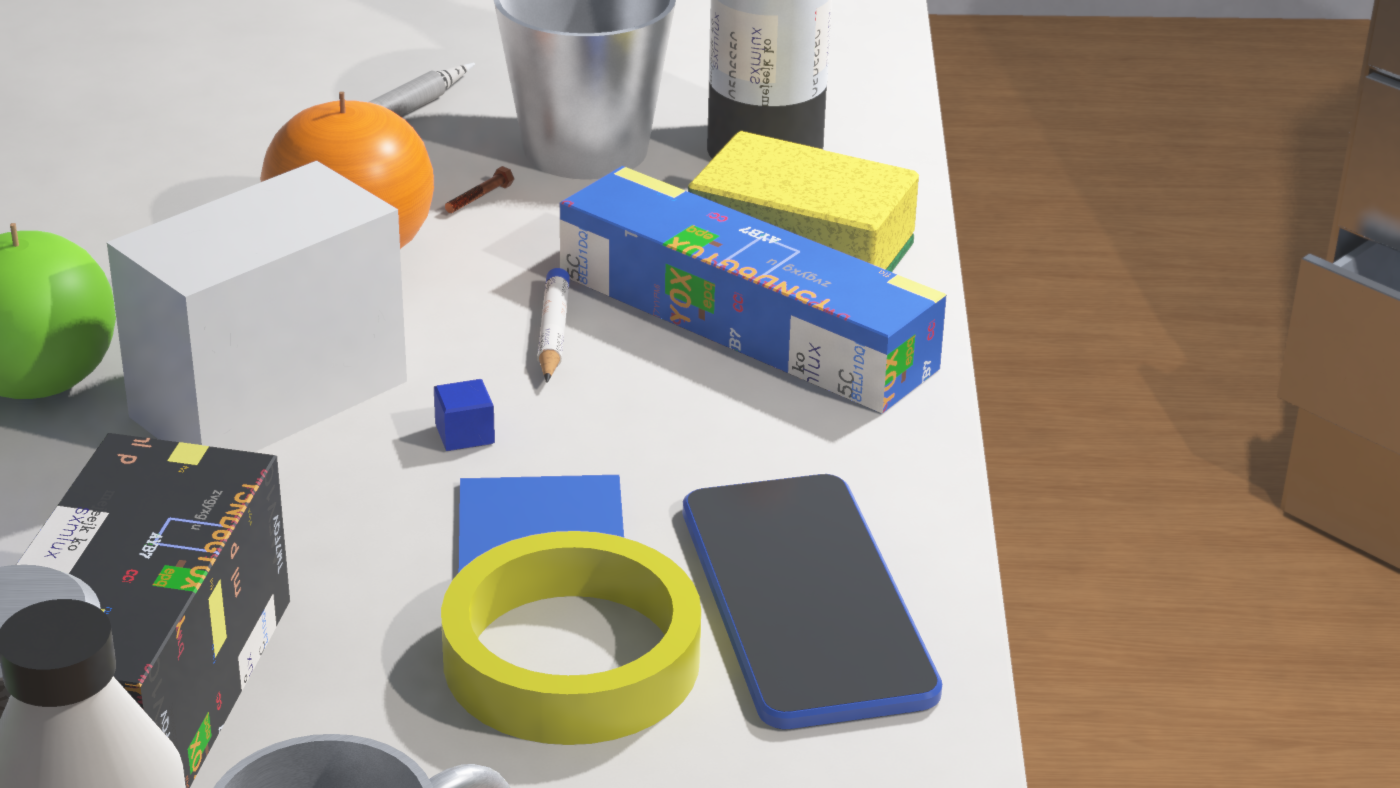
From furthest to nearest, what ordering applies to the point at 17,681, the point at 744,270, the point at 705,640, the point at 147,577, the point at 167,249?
the point at 744,270 > the point at 167,249 > the point at 705,640 > the point at 147,577 > the point at 17,681

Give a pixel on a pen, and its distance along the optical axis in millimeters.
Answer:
(553,321), 1121 millimeters

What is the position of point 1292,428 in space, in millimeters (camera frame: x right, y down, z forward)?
(584, 34, 2461)

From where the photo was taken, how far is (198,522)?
0.89 metres

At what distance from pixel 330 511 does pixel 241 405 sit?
0.06 metres

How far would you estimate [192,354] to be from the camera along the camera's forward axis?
3.292 feet

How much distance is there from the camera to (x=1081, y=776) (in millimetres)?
2034

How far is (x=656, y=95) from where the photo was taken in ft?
4.11

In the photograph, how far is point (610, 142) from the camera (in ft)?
4.07

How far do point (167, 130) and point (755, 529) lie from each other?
45.6 cm

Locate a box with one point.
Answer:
[754,287]

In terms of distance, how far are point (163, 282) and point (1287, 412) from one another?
1689 mm

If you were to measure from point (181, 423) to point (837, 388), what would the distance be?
0.28m

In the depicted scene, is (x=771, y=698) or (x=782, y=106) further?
(x=782, y=106)

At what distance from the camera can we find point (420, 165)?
1.15 meters

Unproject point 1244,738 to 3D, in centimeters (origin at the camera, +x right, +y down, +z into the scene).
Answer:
(45.3, 28.7, 207.7)

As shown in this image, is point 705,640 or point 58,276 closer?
point 705,640

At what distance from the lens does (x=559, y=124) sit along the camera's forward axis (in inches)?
48.53

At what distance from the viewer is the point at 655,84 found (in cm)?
124.2
